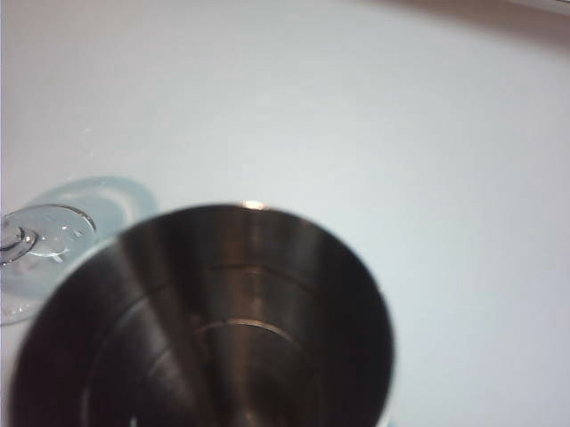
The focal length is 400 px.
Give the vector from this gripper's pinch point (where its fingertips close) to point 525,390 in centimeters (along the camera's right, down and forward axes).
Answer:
(10.3, 3.4, 6.6)

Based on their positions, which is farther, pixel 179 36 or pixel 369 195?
pixel 179 36

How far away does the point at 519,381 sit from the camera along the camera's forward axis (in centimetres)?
16.4

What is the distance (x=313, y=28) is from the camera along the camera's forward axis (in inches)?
14.81

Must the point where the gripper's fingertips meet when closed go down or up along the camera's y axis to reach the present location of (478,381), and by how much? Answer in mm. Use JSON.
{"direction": "down", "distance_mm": 31}

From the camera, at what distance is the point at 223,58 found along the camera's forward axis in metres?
0.345

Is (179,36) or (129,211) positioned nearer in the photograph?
(129,211)

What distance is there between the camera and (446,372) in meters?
0.167

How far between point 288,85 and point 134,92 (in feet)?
0.393

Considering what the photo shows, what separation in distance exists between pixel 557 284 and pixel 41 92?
369 mm

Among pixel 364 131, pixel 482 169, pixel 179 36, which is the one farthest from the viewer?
pixel 179 36

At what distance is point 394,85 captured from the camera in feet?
1.014

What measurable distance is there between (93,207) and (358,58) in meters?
0.235

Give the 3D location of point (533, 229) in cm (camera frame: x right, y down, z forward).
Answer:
(12.8, 0.9, 21.5)

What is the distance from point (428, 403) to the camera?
0.524 ft

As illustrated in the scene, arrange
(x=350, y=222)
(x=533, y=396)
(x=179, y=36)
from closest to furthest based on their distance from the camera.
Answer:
(x=533, y=396), (x=350, y=222), (x=179, y=36)

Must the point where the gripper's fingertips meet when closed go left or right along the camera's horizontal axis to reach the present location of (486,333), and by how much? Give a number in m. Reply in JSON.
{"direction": "right", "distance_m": 0.095}

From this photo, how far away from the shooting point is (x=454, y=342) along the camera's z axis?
0.176 metres

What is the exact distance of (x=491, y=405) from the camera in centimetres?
15.9

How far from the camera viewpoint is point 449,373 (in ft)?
0.548

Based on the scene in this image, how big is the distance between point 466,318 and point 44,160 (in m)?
0.266

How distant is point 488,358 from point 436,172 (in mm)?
114

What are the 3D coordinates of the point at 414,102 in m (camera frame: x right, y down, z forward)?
(0.090, -0.079, 0.293)

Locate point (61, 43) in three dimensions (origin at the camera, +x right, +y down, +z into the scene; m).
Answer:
(-0.211, -0.156, 0.374)

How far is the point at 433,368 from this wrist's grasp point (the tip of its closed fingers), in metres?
0.103

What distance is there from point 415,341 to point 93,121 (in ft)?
0.842

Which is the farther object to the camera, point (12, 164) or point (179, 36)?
point (179, 36)
